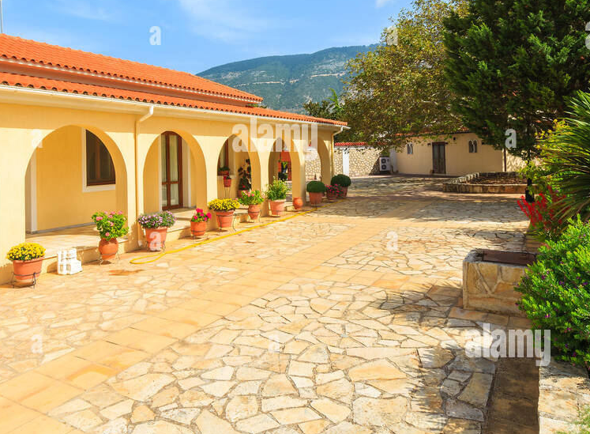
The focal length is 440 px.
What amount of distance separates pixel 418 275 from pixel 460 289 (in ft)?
3.16

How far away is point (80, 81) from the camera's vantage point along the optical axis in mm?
11599

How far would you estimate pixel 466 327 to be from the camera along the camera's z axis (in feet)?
18.9

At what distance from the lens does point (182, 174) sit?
1581 centimetres

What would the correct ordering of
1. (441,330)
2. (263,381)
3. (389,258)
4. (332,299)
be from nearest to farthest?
(263,381)
(441,330)
(332,299)
(389,258)

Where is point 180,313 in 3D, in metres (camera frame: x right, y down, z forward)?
(-1.62, 1.33, 6.31)

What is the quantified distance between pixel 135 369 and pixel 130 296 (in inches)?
101

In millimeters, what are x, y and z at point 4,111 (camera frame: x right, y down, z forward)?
(-5112, -1849, 7404)

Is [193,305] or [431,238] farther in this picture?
[431,238]

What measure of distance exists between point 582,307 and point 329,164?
17.0 meters

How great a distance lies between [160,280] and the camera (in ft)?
26.1

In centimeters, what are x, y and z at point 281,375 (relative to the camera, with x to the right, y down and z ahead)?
(-14, 155, 455)

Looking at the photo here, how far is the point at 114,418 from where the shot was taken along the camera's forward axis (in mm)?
3812

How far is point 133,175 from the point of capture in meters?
10.2

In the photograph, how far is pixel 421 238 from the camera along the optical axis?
11.8m

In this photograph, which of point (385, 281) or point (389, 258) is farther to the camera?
point (389, 258)

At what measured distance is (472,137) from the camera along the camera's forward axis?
32023 millimetres

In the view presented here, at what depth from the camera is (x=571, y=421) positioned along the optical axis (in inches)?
115

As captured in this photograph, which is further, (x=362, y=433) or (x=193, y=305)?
(x=193, y=305)

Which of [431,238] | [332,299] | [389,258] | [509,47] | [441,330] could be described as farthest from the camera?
[509,47]

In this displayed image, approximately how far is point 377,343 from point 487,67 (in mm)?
13821

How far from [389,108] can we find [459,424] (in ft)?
67.9

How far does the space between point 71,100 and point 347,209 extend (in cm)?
1148
